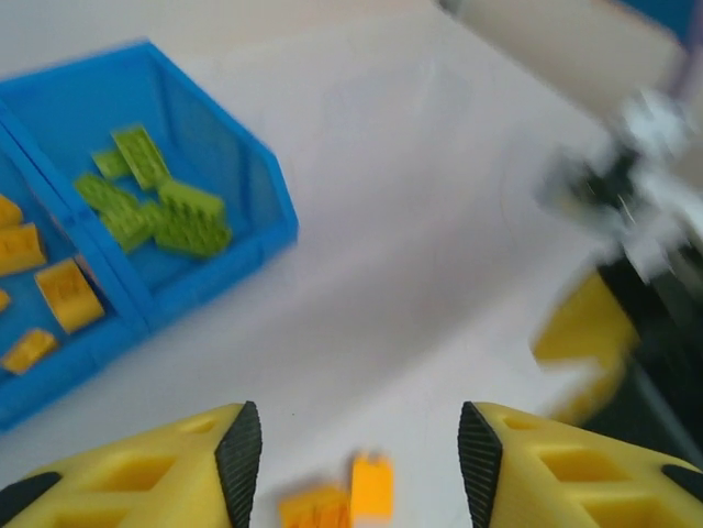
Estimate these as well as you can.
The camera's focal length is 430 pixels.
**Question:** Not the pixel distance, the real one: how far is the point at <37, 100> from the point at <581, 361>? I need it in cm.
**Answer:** Somewhere around 47.8 cm.

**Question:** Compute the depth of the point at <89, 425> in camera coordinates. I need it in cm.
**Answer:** Looks like 32.6 cm.

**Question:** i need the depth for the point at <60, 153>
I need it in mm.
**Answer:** The point at <60, 153> sits about 423 mm away.

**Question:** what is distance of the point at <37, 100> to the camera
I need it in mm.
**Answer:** Approximately 379 mm.

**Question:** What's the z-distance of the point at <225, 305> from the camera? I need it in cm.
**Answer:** Approximately 40.1 cm.

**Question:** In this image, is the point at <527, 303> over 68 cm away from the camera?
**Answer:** No

